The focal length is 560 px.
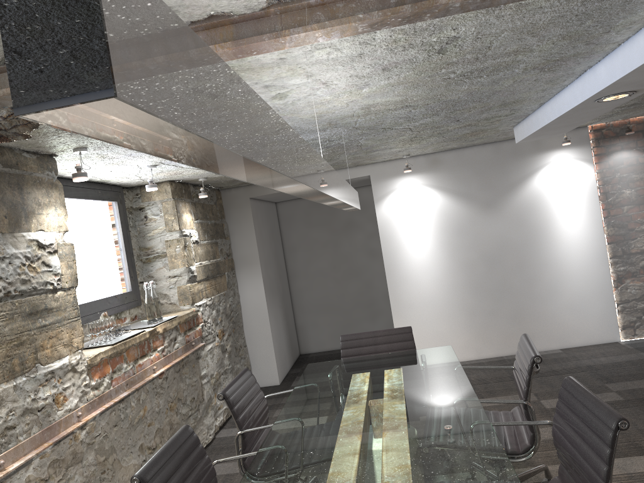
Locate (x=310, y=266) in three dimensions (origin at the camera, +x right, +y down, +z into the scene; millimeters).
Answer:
(-151, 330, 7233)

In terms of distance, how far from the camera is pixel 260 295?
5.92 meters

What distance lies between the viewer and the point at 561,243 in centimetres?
554

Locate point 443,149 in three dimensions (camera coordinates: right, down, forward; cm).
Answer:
(119, -91, 550)

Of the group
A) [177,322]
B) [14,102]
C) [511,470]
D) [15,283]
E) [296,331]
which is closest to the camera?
[14,102]

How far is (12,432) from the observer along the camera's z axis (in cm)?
234

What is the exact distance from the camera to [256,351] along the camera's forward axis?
595 cm

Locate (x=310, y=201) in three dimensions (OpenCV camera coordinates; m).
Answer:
(-0.15, -0.52, 7.21)

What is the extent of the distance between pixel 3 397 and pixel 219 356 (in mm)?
2719

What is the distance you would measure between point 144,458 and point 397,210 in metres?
3.41

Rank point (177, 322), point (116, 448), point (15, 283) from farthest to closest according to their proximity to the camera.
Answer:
point (177, 322) → point (116, 448) → point (15, 283)

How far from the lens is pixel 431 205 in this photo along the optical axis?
5682 mm

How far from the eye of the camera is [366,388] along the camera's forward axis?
9.23ft

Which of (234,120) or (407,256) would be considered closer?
(234,120)

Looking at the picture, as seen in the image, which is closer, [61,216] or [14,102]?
[14,102]

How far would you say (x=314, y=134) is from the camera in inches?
140

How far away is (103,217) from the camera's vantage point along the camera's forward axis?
13.6 ft

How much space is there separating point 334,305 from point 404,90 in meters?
4.73

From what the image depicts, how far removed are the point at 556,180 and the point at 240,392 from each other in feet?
13.4

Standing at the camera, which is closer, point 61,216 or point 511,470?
point 511,470

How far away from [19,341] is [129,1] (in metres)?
2.46

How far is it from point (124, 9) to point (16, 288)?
246 cm

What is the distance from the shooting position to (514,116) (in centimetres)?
412
